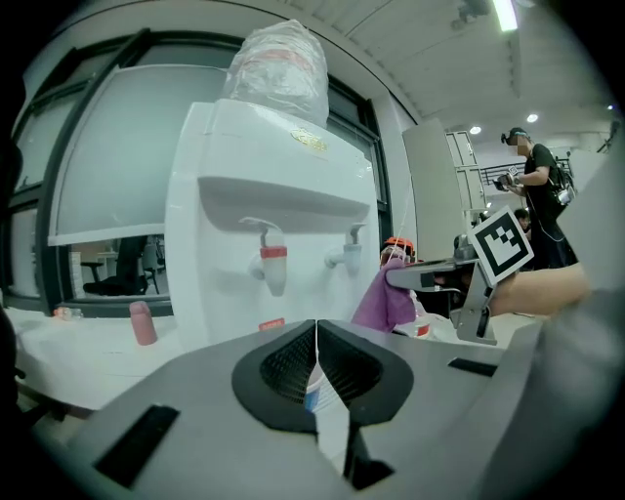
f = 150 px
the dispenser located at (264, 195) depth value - 15.2 centimetres.
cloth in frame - Yes.
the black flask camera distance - Not in view.
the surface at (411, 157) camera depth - 114.3 centimetres.
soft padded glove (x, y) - Not in view.
